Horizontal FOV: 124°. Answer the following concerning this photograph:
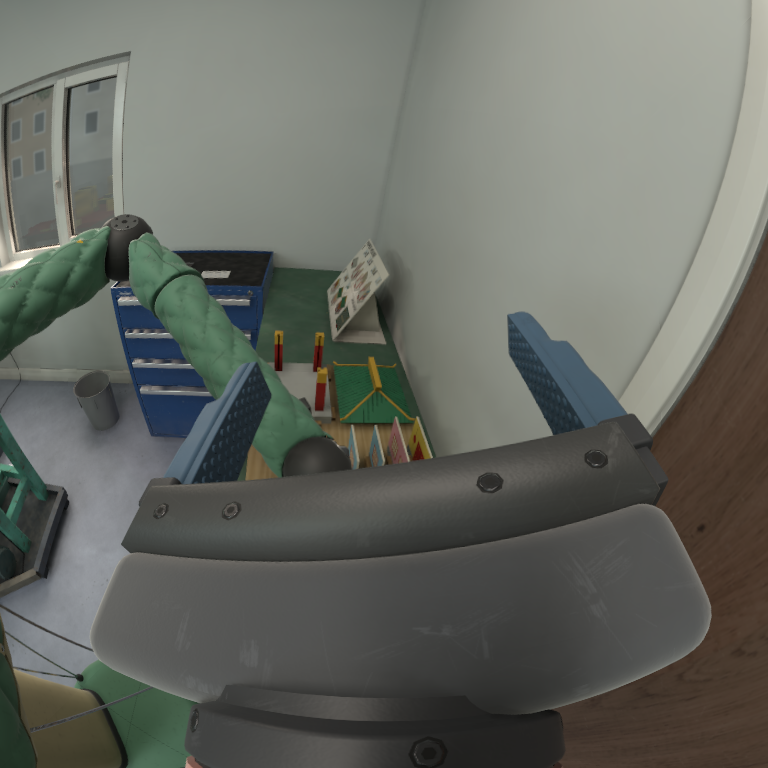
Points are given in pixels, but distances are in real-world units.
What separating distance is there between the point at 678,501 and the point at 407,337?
982 mm

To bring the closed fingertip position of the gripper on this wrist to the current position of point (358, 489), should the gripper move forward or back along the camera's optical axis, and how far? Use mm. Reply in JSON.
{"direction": "back", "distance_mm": 89}

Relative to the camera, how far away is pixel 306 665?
3.6 centimetres

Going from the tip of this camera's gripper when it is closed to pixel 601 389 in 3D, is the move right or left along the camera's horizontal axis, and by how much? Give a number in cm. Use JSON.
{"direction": "right", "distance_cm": 6.3}

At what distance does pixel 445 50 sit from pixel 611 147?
92.9cm

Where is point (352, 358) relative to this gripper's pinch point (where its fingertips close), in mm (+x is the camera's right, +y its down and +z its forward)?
(-102, -71, 998)

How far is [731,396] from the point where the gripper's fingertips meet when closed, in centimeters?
33.6

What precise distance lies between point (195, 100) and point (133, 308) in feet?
3.234

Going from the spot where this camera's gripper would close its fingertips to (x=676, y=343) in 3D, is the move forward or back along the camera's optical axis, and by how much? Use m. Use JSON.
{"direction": "forward", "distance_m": 0.121}

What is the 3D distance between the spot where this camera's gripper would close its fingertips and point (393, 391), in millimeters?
815

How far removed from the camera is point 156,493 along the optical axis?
0.235ft

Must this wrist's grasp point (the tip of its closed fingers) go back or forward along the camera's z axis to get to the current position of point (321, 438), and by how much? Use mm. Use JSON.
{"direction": "forward", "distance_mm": 275}

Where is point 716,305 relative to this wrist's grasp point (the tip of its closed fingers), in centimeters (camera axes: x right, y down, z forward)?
(31.7, -6.2, 7.2)

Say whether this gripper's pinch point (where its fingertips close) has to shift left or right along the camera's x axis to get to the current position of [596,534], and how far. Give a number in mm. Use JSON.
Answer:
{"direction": "right", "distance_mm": 33}

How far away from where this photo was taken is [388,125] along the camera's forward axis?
4.373 feet

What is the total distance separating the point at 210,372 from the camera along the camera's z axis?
0.413m

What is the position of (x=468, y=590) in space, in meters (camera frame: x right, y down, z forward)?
(0.012, 0.028, 0.042)

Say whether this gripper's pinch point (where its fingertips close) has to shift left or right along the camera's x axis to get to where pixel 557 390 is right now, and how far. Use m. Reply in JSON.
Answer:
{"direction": "right", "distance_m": 0.053}

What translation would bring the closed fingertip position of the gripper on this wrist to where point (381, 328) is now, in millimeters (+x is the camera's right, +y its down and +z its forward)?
(-9, -201, 1192)

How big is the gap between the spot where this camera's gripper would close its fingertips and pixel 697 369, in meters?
0.339
